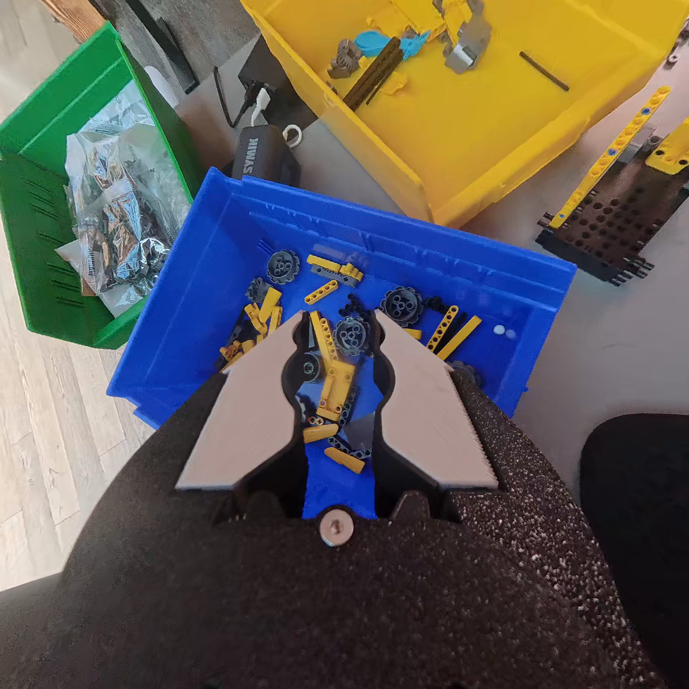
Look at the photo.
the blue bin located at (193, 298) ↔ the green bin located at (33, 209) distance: 27 centimetres
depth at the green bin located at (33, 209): 35 centimetres
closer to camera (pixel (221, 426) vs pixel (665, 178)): Pixel (221, 426)
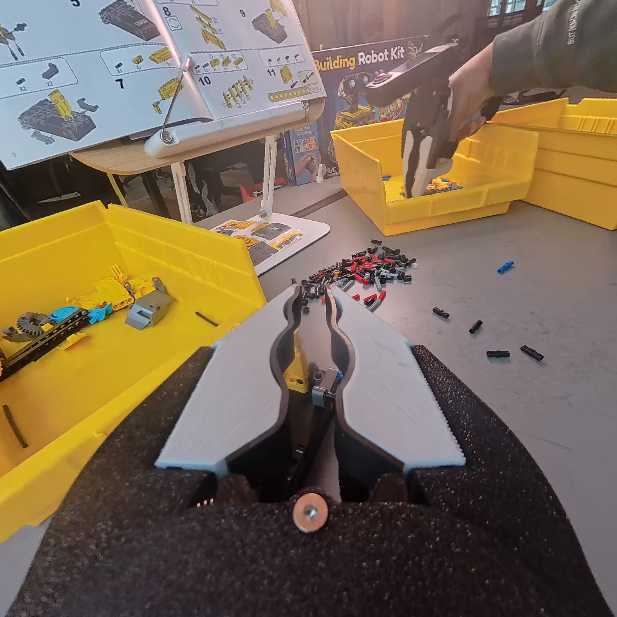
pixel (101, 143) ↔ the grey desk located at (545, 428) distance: 40 centimetres
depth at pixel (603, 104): 49 centimetres
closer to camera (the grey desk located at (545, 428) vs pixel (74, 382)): The grey desk located at (545, 428)
